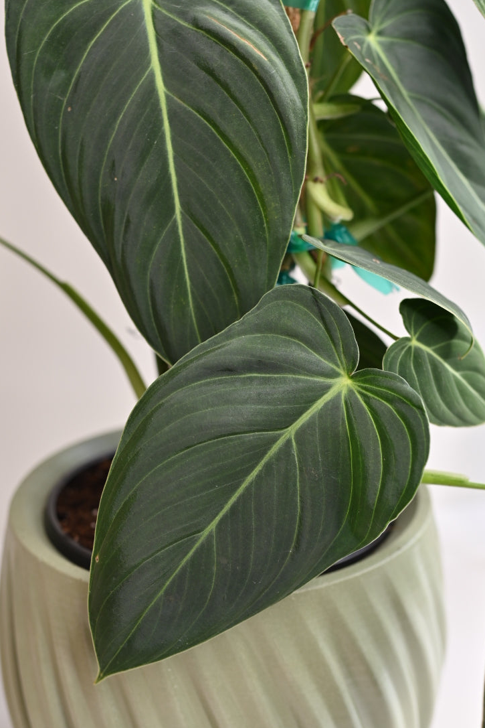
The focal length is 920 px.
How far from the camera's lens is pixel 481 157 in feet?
2.41

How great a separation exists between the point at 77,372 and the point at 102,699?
78cm

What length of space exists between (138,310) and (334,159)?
420mm

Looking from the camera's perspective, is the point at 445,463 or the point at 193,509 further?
the point at 445,463

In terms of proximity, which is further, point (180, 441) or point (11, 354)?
point (11, 354)

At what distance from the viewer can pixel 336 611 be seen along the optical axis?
0.66 metres

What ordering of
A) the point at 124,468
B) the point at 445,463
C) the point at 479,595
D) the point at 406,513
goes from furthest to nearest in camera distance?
the point at 445,463
the point at 479,595
the point at 406,513
the point at 124,468

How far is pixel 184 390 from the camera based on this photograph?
20.5 inches

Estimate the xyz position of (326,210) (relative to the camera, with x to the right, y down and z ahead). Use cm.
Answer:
(6, -12, 70)

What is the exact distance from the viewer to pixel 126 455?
0.52m

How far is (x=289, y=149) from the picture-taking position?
52 cm

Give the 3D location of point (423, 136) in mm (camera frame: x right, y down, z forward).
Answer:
(130, -163, 658)

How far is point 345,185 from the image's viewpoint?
92cm

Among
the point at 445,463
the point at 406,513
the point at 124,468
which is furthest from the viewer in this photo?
the point at 445,463

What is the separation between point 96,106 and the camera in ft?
1.71

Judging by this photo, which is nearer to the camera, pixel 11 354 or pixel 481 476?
pixel 11 354

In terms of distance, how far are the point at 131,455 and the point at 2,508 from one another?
0.98 m

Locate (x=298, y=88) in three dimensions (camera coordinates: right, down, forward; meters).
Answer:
(0.03, -0.16, 0.53)

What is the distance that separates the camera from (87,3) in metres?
0.53

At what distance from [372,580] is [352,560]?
0.04 meters

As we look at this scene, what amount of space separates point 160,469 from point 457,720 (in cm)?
75

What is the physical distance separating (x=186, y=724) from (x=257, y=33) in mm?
464

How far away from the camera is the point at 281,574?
1.76 ft
